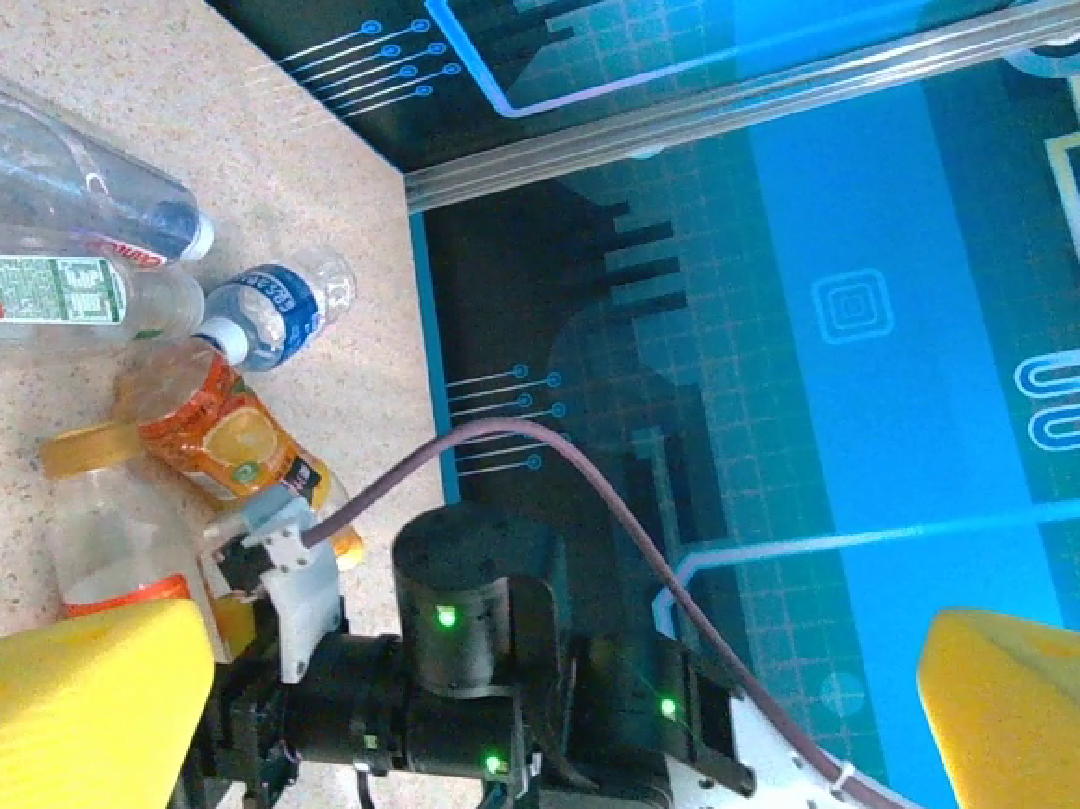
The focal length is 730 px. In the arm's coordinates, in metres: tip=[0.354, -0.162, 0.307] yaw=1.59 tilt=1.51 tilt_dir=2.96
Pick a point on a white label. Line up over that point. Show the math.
White label: pixel (4, 287)
Spot straight below the gripper: left of the image
Offset right in the image: about -0.002 m
Offset up in the image: about 0.187 m
Image right, in the arm's axes = (cos(yaw), sin(yaw)) = (cos(1.59), sin(1.59)) = (-0.019, 1.000)
Image up, in the arm's axes = (-sin(yaw), cos(yaw)) = (-1.000, -0.019)
Move = offset right * image right + offset up * image up = -0.002 * (-0.019, 1.000) + 0.187 * (-1.000, -0.019) = (-0.187, -0.006) m
Target = tip + move = (0.354, -0.162) + (-0.187, -0.006) = (0.167, -0.168) m
Length of the move = sqrt((-0.187)^2 + (-0.006)^2) = 0.187 m
Lined up before the move (within 0.02 m)? 0.187 >= 0.02, so no
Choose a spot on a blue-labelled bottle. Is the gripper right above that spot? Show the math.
Blue-labelled bottle: pixel (274, 309)
Spot straight below the gripper: left of the image
Offset right in the image: about 0.108 m
Offset up in the image: about 0.326 m
Image right, in the arm's axes = (cos(yaw), sin(yaw)) = (cos(1.59), sin(1.59)) = (-0.019, 1.000)
Image up, in the arm's axes = (-sin(yaw), cos(yaw)) = (-1.000, -0.019)
Move = offset right * image right + offset up * image up = 0.108 * (-0.019, 1.000) + 0.326 * (-1.000, -0.019) = (-0.328, 0.102) m
Target = tip + move = (0.354, -0.162) + (-0.328, 0.102) = (0.026, -0.060) m
Length of the move = sqrt((-0.328)^2 + 0.102^2) = 0.343 m
Lined up (within 0.02 m)? 0.343 >= 0.02, so no
